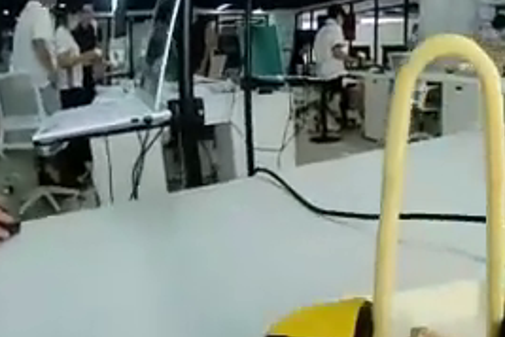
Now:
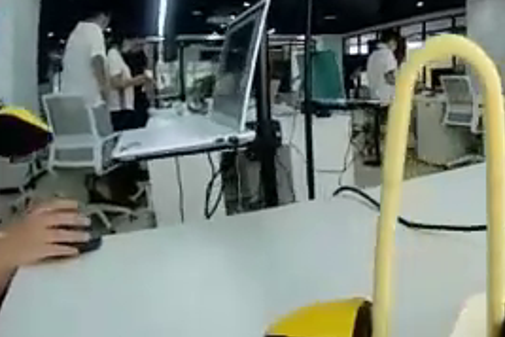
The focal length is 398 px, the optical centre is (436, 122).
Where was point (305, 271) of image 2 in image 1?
[199, 259]
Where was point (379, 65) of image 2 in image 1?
[326, 40]
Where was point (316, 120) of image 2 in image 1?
[257, 97]
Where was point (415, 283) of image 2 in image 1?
[305, 275]
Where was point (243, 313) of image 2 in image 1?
[131, 303]
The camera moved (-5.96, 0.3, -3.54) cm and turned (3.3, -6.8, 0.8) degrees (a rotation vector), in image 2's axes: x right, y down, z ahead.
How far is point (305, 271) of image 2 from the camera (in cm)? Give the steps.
Same point in image 1: (199, 259)
Lens distortion: too large to triangulate
Estimated depth ≈ 39.9 cm
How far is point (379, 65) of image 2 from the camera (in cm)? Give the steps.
Same point in image 1: (326, 40)
Lens distortion: too large to triangulate
Estimated depth ≈ 416.5 cm
